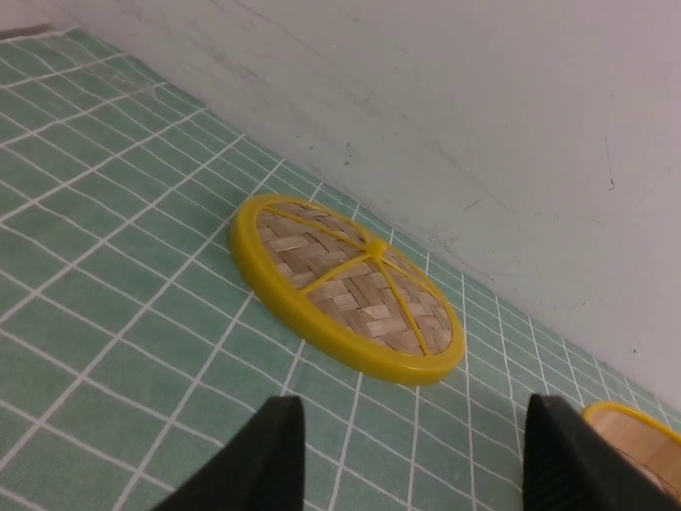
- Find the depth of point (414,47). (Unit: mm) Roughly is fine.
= 727
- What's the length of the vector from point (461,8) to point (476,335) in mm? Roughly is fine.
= 330
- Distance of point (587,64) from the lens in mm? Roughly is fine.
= 704
